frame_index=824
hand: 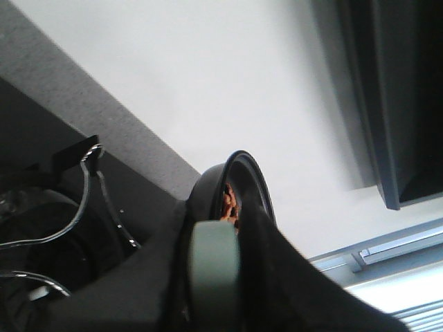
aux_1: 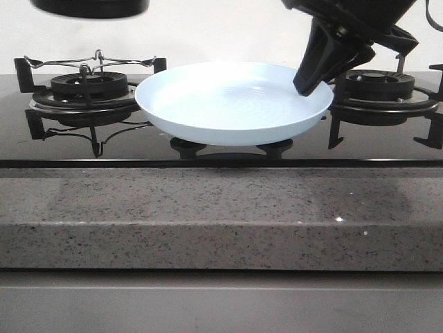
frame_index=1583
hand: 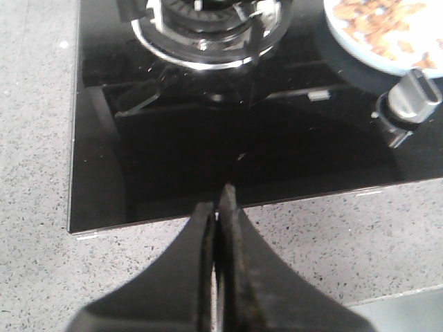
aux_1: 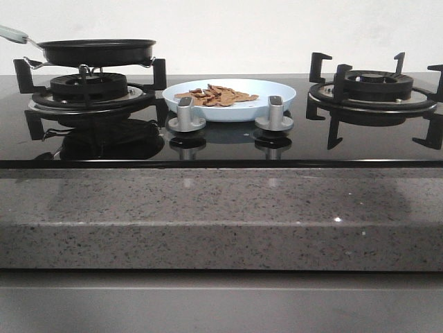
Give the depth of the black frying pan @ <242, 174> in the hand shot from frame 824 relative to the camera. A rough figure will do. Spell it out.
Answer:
Two hundred thirteen millimetres
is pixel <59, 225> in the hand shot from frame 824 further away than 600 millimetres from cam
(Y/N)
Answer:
N
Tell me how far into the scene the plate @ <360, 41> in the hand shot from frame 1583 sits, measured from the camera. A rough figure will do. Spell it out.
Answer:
Three hundred sixty-nine millimetres
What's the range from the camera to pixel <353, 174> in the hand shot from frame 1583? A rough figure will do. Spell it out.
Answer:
Three hundred two millimetres
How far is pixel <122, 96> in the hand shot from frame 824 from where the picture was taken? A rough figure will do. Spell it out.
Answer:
Four hundred seventy-eight millimetres
